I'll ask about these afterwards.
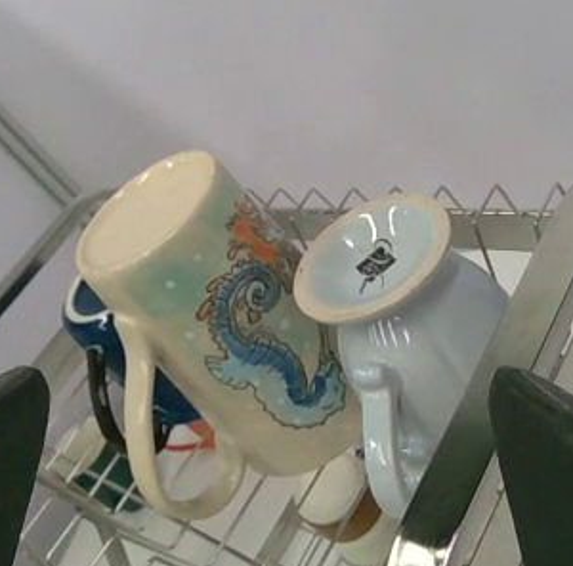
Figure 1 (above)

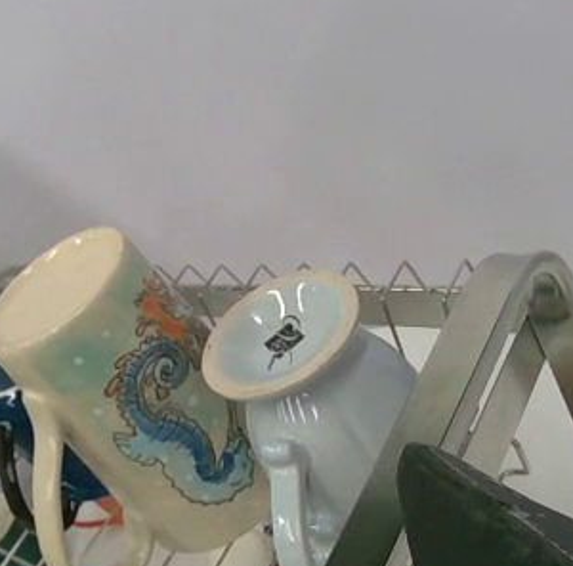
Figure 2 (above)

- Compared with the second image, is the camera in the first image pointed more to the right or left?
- Left.
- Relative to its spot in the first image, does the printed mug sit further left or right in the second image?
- Left.
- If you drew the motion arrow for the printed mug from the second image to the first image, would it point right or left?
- Right.
